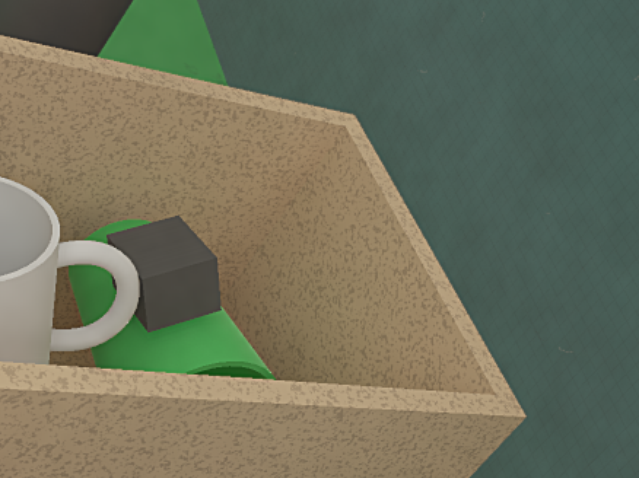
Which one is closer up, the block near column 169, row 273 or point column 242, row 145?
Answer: the block near column 169, row 273
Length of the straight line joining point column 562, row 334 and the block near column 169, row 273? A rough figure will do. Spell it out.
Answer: twenty-two inches
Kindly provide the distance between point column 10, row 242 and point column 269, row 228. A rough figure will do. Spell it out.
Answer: seven inches
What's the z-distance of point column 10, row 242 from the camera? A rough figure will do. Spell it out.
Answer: twenty-five inches
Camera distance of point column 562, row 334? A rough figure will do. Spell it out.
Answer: forty-four inches
